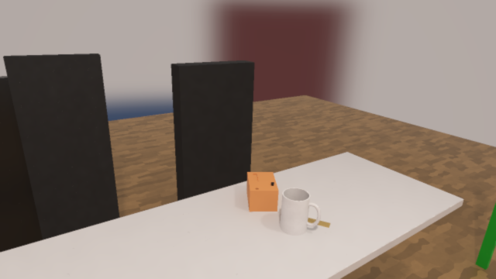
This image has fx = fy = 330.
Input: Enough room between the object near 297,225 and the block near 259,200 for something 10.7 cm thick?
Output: No
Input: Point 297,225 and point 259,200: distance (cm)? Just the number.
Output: 16.0
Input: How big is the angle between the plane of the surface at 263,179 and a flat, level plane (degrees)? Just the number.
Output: 0
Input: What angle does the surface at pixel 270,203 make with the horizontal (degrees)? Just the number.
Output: 90
